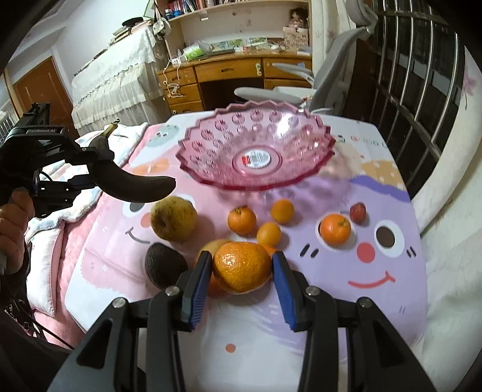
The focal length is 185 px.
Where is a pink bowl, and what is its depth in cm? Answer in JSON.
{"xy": [256, 151], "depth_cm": 36.7}
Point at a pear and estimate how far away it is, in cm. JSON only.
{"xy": [174, 219], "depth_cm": 24.0}
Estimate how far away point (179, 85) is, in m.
1.142
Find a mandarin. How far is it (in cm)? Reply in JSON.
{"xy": [241, 265], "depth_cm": 10.9}
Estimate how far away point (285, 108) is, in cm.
35.8
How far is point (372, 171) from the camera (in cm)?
30.4
